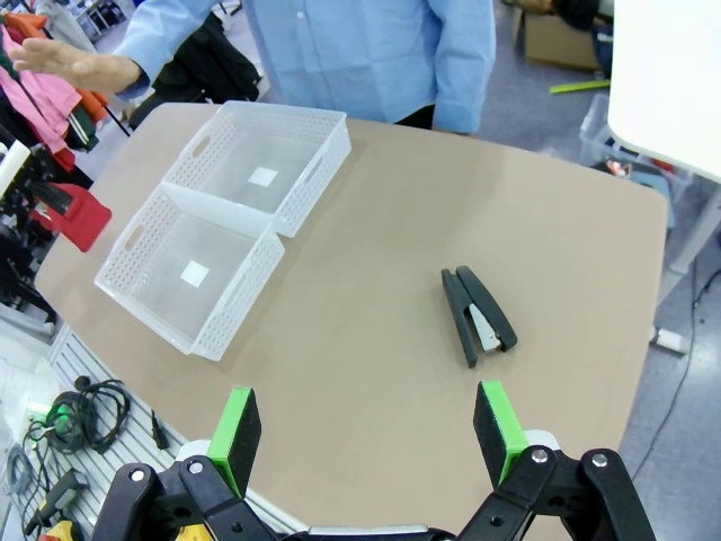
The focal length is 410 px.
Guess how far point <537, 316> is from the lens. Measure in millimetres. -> Close to 460 mm.
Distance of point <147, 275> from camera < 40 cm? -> no
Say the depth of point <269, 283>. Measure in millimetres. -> 587 mm, roughly.
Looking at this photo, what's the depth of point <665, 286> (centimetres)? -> 99.3 cm from the camera.
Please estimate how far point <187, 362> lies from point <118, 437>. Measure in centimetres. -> Roughly 33.4 cm.
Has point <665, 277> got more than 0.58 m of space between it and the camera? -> yes
